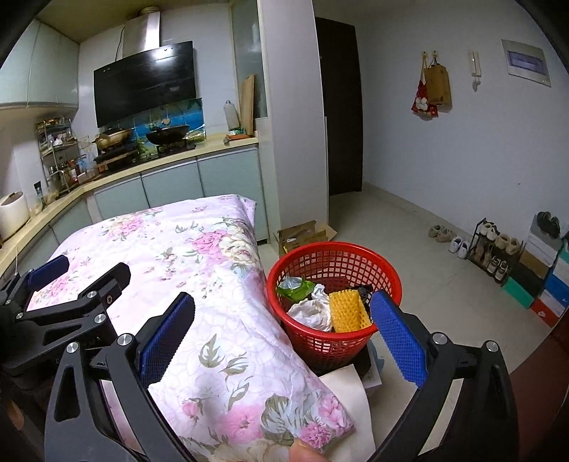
true distance the white crumpled paper at <313, 313> to the brown cardboard box at <299, 236> = 911 mm
the green wrapper at <297, 286> observed depth = 334 mm
range to the brown cardboard box at <299, 236> = 1214 mm
measured distance the pale floor at <420, 242> to the green wrapper at <297, 286> = 1527 mm
farther from lens, the white crumpled paper at <313, 313> or the pale floor at <420, 242> = The pale floor
estimated 3D distance, point <351, 197> to point <443, 161> = 1091 mm
